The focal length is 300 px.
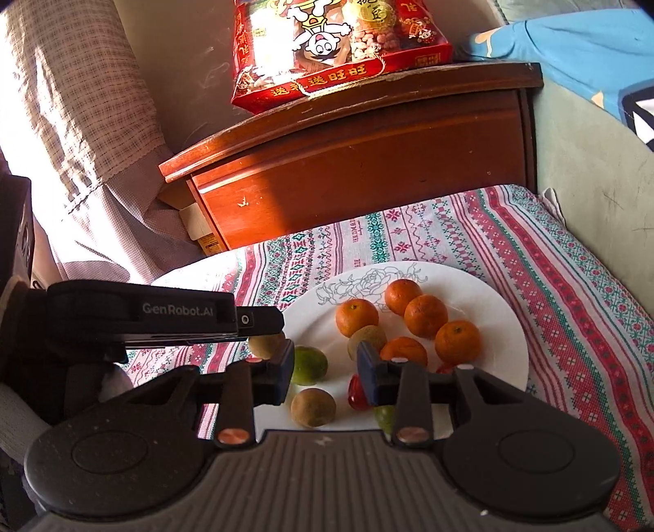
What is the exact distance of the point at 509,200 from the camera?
1.023 ft

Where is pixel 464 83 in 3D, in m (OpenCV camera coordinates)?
(0.149, -0.202, 0.249)

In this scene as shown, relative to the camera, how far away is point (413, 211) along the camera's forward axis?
347 millimetres

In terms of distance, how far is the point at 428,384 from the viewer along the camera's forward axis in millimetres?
79

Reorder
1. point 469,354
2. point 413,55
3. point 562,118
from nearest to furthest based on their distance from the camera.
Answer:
point 469,354 < point 562,118 < point 413,55

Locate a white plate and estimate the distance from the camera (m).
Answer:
[502,310], 0.195 m

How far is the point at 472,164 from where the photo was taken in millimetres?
317

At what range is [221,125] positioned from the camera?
721 mm

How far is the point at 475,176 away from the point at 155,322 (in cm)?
36.3

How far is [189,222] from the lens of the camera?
570mm

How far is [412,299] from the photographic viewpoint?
8.78 inches

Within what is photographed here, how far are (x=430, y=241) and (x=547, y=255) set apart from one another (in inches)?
4.98

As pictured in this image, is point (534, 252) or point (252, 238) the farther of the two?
point (252, 238)

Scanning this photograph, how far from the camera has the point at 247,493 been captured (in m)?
0.04

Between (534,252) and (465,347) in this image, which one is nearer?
(465,347)

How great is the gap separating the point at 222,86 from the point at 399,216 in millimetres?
632

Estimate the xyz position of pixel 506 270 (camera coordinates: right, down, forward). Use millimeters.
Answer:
(165, -4, 238)

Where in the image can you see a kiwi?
(263, 343)

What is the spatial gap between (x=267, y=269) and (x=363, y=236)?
123mm
